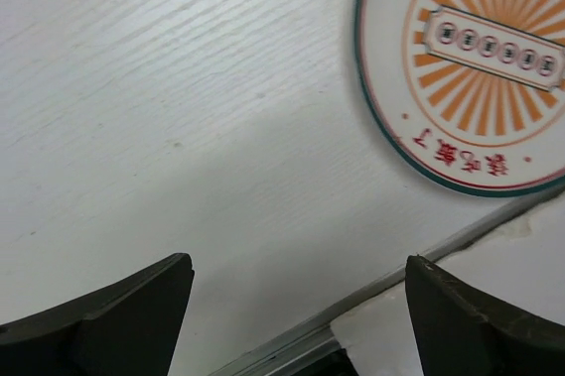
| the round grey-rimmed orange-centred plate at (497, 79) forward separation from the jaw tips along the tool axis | 12.0 cm |
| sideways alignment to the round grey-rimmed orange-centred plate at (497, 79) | 11.1 cm to the right |
